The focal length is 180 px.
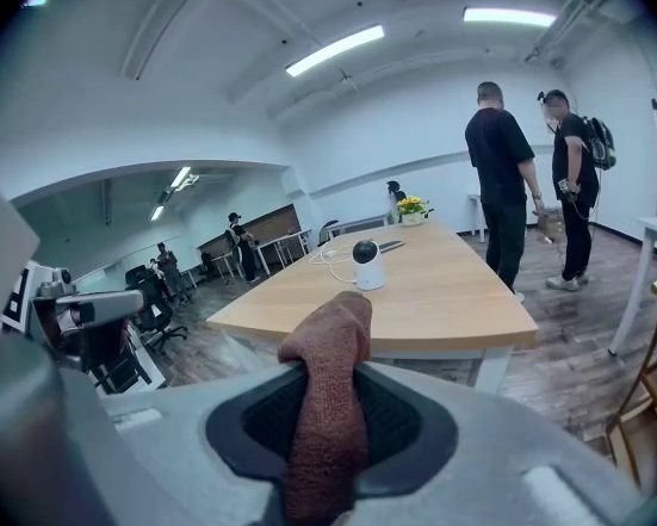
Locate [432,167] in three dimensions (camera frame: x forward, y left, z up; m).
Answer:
(2.659, -1.766, 1.669)

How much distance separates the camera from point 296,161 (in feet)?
11.475

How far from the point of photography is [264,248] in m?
4.710

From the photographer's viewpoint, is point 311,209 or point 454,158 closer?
point 454,158

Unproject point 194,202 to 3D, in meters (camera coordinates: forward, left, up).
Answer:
(5.251, 4.531, 2.104)

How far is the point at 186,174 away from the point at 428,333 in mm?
4849

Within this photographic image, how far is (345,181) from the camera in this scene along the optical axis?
3.344m

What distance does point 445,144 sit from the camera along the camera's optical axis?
2.382 metres

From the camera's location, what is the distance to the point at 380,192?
3.189 m

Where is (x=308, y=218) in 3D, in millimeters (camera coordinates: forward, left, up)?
(3846, 439, 955)

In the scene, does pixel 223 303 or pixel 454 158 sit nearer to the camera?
pixel 454 158

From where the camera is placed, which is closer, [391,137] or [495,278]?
[495,278]

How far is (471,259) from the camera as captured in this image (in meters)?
0.393

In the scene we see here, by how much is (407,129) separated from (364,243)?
10.887 feet

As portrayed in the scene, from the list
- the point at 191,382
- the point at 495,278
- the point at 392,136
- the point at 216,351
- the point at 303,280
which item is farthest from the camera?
the point at 392,136

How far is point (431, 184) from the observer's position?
108.96 inches

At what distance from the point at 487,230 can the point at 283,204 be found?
165.53 inches

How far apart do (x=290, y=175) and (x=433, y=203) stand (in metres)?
2.790

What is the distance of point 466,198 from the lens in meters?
2.585

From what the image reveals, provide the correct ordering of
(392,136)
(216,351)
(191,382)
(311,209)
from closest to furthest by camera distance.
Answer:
(191,382) → (216,351) → (392,136) → (311,209)

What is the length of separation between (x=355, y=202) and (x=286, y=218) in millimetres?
1661

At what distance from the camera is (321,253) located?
3.248ft

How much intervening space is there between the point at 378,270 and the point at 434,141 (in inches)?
130.81
